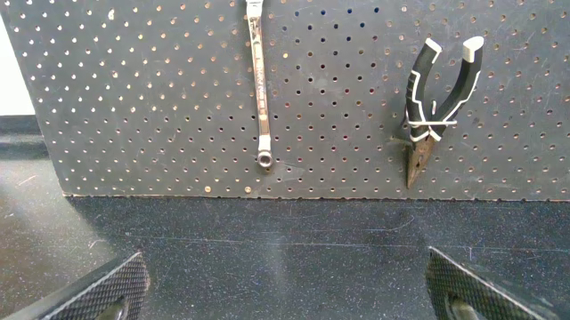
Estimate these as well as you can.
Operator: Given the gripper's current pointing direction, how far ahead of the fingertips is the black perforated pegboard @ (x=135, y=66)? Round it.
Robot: 25 cm
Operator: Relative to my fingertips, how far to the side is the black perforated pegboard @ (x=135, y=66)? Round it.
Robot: 18 cm to the left
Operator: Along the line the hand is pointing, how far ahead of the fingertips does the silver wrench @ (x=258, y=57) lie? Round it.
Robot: 24 cm
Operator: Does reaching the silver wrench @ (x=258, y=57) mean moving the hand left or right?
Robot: Left
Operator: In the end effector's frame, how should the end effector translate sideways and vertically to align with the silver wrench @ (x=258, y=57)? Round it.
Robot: 4 cm to the left; 4 cm up
